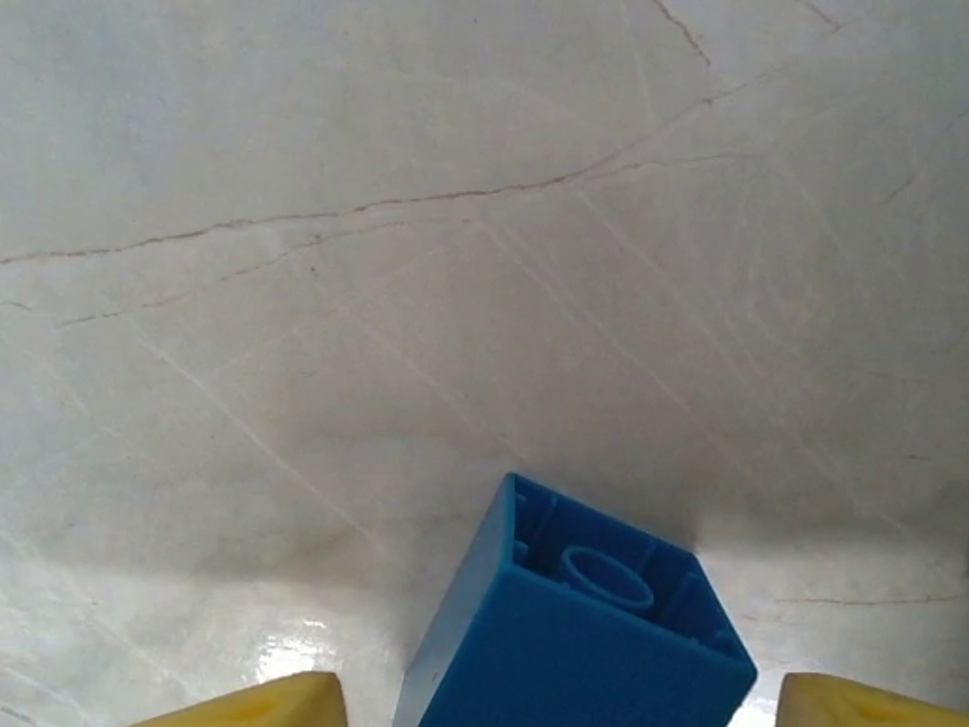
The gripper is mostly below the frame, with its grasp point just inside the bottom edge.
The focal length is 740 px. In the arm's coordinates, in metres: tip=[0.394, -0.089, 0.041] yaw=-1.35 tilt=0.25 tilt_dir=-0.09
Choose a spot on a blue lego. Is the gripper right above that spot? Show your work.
Blue lego: pixel (577, 677)
Where the gripper would land: (562, 713)
Error right in the picture ~ 0.000 m
Error up in the picture ~ 0.011 m
Picture right, in the arm's axes = (cos(yaw), sin(yaw)) = (cos(-1.35), sin(-1.35)) = (0.219, -0.976)
Picture up, in the arm's axes = (-sin(yaw), cos(yaw)) = (0.976, 0.219)
Move = error right * picture right + error up * picture up = 0.000 * (0.219, -0.976) + 0.011 * (0.976, 0.219) = (0.011, 0.002) m
Target = tip + move = (0.394, -0.089) + (0.011, 0.002) = (0.405, -0.087) m
Length of the move = sqrt(0.011**2 + 0.002**2) = 0.011 m
Lined up (within 0.02 m)? 0.011 < 0.02, so yes
